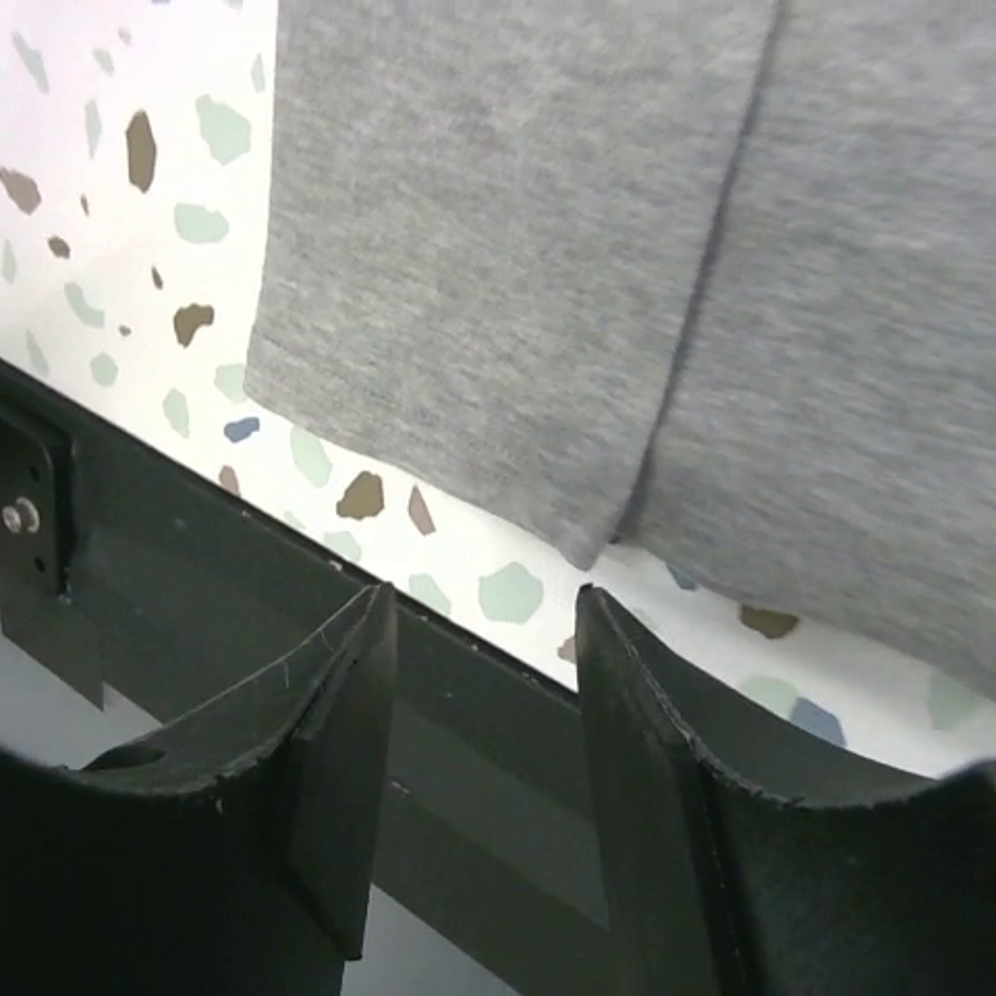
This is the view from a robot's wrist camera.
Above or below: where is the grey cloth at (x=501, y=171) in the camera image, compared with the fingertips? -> The grey cloth at (x=501, y=171) appears above the fingertips in the camera image.
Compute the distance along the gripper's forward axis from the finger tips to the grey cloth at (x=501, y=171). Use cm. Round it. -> Still 8 cm.
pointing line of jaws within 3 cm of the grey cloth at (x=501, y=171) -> no
